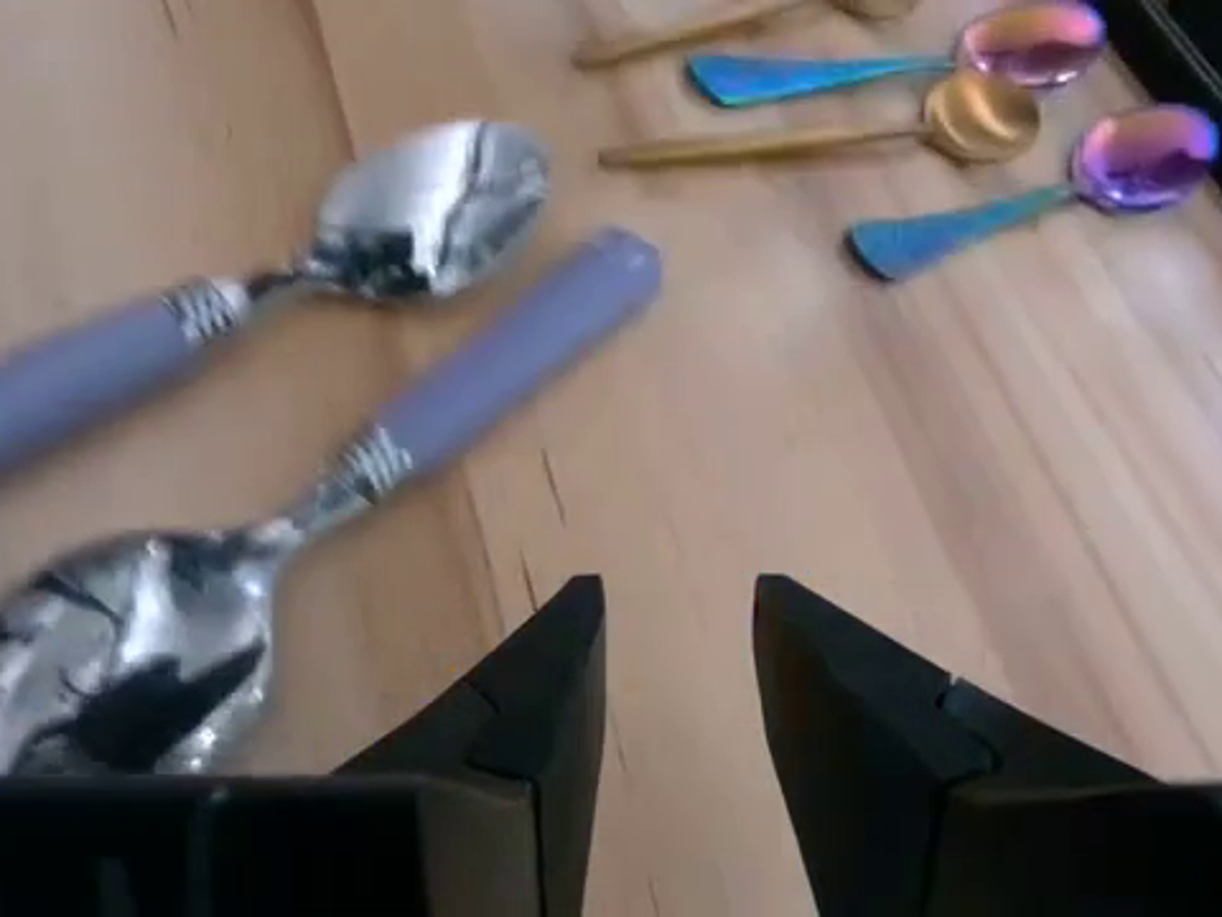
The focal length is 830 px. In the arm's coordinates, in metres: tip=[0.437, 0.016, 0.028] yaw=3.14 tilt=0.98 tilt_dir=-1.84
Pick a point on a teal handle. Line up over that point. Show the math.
Teal handle: pixel (899, 245)
Going straight down, the gripper lands at: (586, 690)
Error right in the picture ≈ 0.094 m
Error up in the picture ≈ 0.141 m
Picture right, in the arm's axes = (cos(yaw), sin(yaw)) = (cos(3.14), sin(3.14)) = (-1.000, 0.002)
Picture up, in the arm's axes = (-sin(yaw), cos(yaw)) = (-0.002, -1.000)
Move = error right × picture right + error up × picture up = 0.094 × (-1.000, 0.002) + 0.141 × (-0.002, -1.000) = (-0.094, -0.141) m
Target = tip + move = (0.437, 0.016) + (-0.094, -0.141) = (0.343, -0.125) m
Distance to move = √((-0.094)² + (-0.141)²) = 0.169 m
Lined up before the move (within 0.02 m)? 0.169 ≥ 0.02, so no
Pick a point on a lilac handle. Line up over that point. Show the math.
Lilac handle: pixel (599, 289)
Going straight down, the gripper lands at: (586, 690)
Error right in the picture ≈ -0.001 m
Error up in the picture ≈ 0.085 m
Picture right, in the arm's axes = (cos(yaw), sin(yaw)) = (cos(3.14), sin(3.14)) = (-1.000, 0.002)
Picture up, in the arm's axes = (-sin(yaw), cos(yaw)) = (-0.002, -1.000)
Move = error right × picture right + error up × picture up = -0.001 × (-1.000, 0.002) + 0.085 × (-0.002, -1.000) = (0.001, -0.085) m
Target = tip + move = (0.437, 0.016) + (0.001, -0.085) = (0.438, -0.069) m
Distance to move = √(0.001² + (-0.085)²) = 0.085 m
Lined up before the move (within 0.02 m)? 0.085 ≥ 0.02, so no
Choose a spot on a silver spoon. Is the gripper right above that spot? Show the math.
Silver spoon: pixel (428, 212)
Going straight down, the gripper lands at: (586, 690)
Error right in the picture ≈ -0.040 m
Error up in the picture ≈ 0.081 m
Picture right, in the arm's axes = (cos(yaw), sin(yaw)) = (cos(3.14), sin(3.14)) = (-1.000, 0.002)
Picture up, in the arm's axes = (-sin(yaw), cos(yaw)) = (-0.002, -1.000)
Move = error right × picture right + error up × picture up = -0.040 × (-1.000, 0.002) + 0.081 × (-0.002, -1.000) = (0.040, -0.081) m
Target = tip + move = (0.437, 0.016) + (0.040, -0.081) = (0.477, -0.065) m
Distance to move = √(0.040² + (-0.081)²) = 0.090 m
Lined up (within 0.02 m)? 0.090 ≥ 0.02, so no
